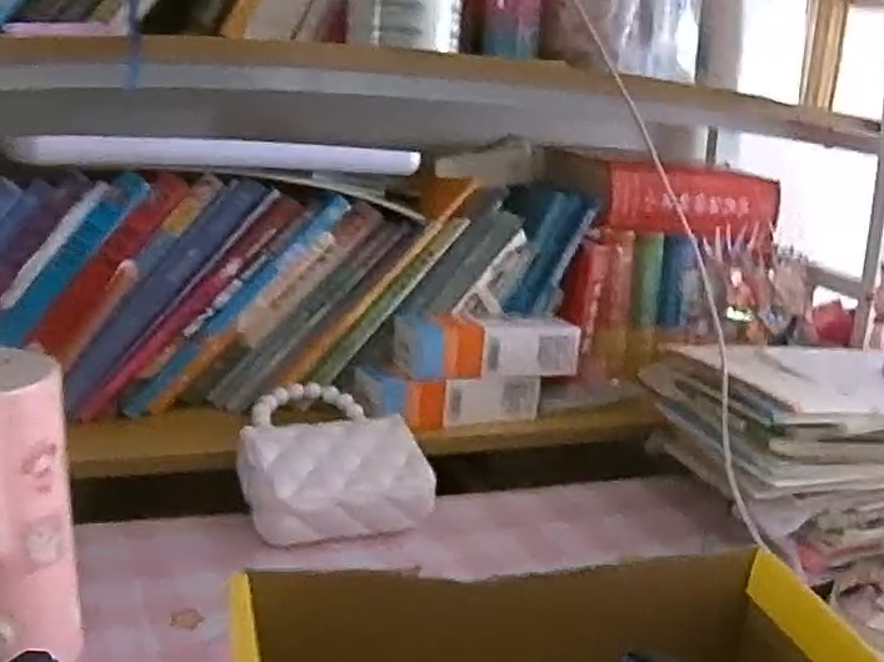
To slide the cardboard box seen at <819, 637> away from the centre of the photo, which side of it should you push on, right or left? left
If this photo were rotated a quarter turn clockwise, which part would the cardboard box seen at <819, 637> end up in, top or bottom? bottom
